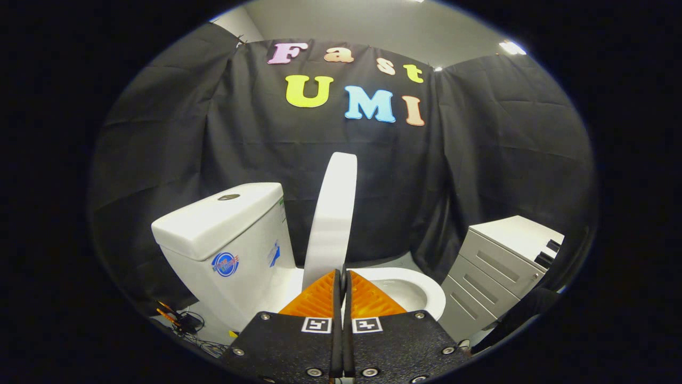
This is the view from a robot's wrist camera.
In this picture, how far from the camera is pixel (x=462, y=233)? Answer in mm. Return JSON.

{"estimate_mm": 907}

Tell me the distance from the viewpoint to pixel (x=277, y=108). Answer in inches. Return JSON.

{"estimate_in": 33.1}

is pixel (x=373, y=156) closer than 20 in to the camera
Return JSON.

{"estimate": false}

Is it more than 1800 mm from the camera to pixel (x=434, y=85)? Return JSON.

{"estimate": false}

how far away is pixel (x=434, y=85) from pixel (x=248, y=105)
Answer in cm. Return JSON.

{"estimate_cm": 144.9}

